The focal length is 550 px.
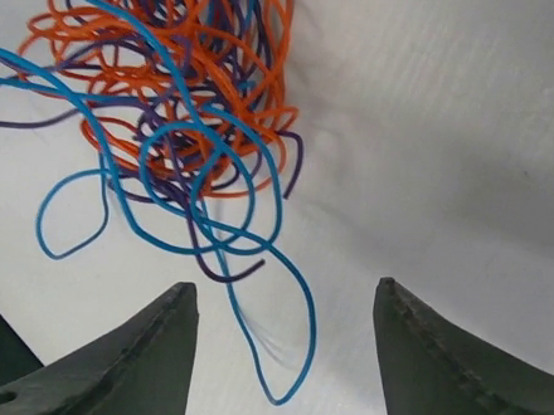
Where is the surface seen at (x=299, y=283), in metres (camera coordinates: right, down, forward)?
(0.008, 0.028, 0.201)

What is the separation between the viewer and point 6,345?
342mm

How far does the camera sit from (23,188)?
303 mm

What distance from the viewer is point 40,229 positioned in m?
0.30

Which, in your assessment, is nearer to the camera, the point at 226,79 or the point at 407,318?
the point at 407,318

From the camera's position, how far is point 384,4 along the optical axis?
16.8 centimetres

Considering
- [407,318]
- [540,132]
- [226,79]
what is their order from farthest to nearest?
[226,79] → [540,132] → [407,318]

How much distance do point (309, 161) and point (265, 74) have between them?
33 millimetres

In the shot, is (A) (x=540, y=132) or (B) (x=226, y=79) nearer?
(A) (x=540, y=132)

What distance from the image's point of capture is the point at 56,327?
303mm

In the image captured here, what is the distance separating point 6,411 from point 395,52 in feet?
0.47

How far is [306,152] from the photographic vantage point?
0.19m

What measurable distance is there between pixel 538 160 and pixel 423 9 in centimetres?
5.5

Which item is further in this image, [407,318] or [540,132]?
[540,132]

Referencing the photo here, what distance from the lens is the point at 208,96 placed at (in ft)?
0.60

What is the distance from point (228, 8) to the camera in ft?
0.59

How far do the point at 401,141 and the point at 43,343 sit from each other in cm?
24.7

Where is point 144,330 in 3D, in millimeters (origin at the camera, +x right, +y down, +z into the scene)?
(-26, 24, 105)

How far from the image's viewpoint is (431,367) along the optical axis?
9.1 cm

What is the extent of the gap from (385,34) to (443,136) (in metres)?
0.04

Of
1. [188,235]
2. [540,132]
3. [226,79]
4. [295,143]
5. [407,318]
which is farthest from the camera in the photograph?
[188,235]

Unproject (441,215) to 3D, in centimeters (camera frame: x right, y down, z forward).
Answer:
(5.1, 0.3, 16.6)

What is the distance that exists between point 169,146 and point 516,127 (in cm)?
10.7
